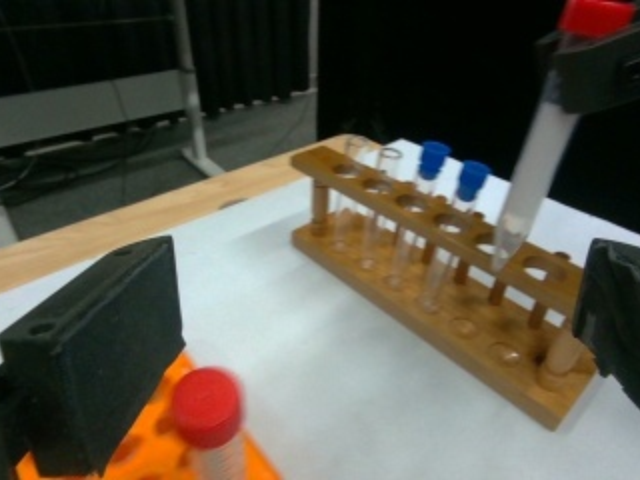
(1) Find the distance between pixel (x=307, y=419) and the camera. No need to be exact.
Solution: 10 inches
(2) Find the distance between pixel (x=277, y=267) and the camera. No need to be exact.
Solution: 14 inches
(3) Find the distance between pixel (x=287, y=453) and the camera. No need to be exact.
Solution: 9 inches
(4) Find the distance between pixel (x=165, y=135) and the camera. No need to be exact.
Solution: 84 inches
